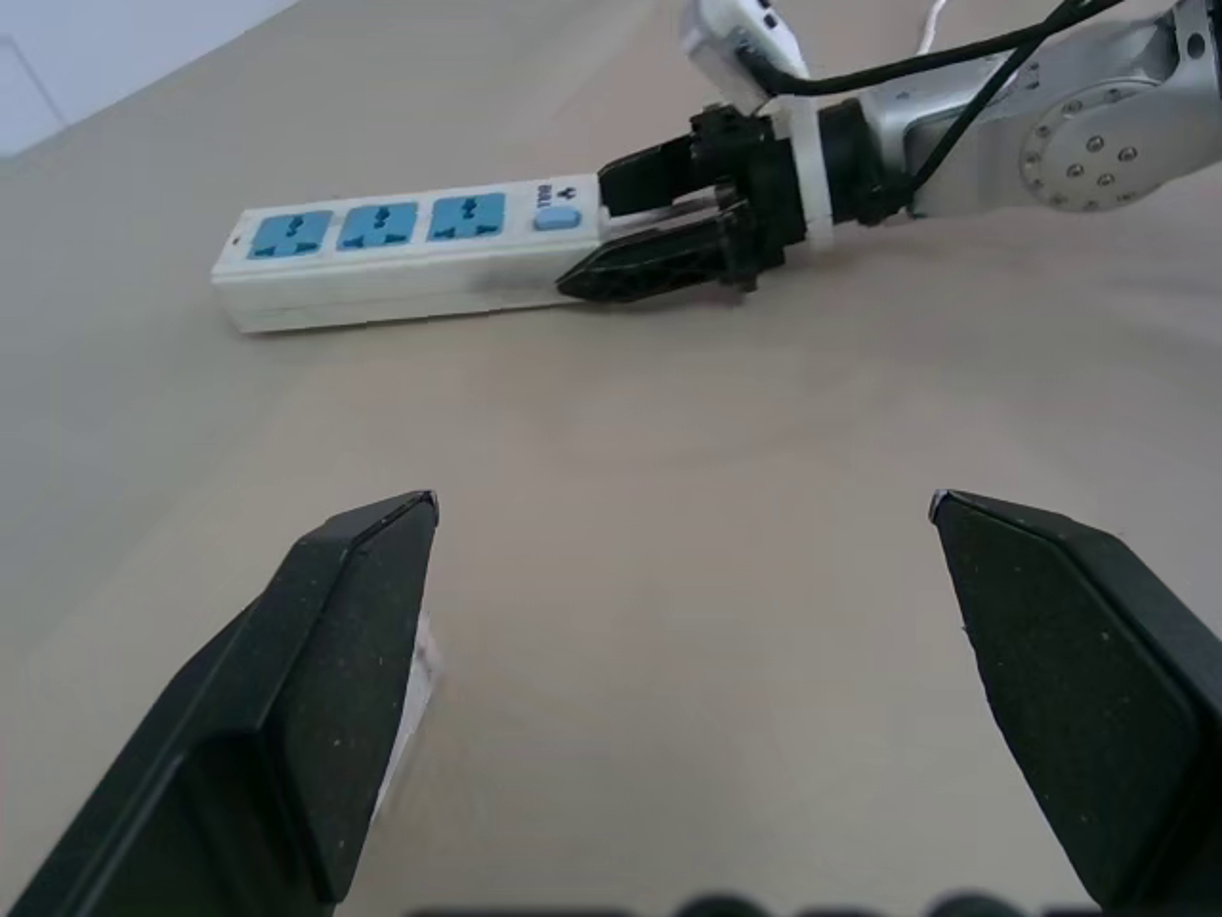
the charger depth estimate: 22.2 centimetres
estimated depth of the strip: 33.0 centimetres
